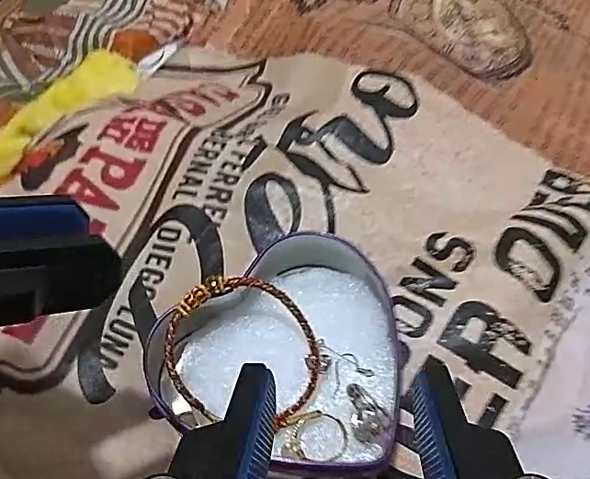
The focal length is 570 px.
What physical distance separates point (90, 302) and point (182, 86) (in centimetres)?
33.0

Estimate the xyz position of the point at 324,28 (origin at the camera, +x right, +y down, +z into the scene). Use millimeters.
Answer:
(21, -159, 407)

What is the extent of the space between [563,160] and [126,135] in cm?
27.3

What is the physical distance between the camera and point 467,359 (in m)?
0.233

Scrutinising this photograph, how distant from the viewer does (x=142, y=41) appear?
800 mm

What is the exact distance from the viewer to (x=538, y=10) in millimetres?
486

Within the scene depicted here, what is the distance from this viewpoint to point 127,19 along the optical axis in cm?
84.3

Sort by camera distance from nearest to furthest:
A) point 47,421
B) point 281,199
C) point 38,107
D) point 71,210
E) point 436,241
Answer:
point 71,210, point 47,421, point 436,241, point 281,199, point 38,107

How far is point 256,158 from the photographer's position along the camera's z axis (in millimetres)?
296

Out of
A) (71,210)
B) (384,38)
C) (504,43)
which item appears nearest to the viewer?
(71,210)

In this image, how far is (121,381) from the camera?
23.5cm

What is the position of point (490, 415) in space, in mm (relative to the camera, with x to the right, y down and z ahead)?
(83, 76, 225)

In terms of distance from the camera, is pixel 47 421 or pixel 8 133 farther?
pixel 8 133

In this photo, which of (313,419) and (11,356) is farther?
(11,356)

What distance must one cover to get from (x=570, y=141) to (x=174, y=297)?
0.921 ft

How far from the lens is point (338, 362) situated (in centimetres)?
21.9

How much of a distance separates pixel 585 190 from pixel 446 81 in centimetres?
13.7

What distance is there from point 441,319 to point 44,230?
0.171 m

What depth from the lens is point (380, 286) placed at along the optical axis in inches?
8.89

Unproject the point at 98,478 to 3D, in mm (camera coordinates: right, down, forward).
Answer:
(-80, 95, 205)

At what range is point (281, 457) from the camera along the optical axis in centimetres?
19.4

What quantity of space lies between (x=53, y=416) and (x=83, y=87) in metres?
0.391

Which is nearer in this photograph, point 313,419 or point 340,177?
point 313,419
